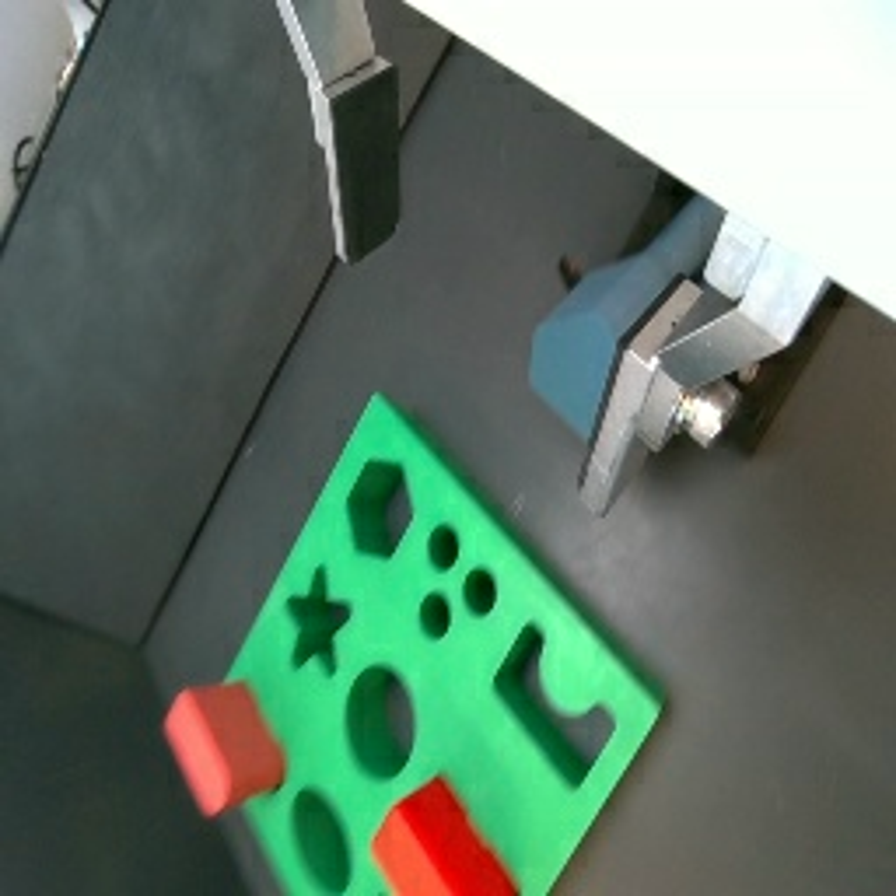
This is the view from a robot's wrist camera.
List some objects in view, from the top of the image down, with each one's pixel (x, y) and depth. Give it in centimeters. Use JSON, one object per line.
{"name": "green shape sorting board", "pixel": [404, 638], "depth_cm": 34.6}
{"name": "red block", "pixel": [222, 743], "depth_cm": 34.5}
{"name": "red block", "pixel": [425, 845], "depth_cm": 27.1}

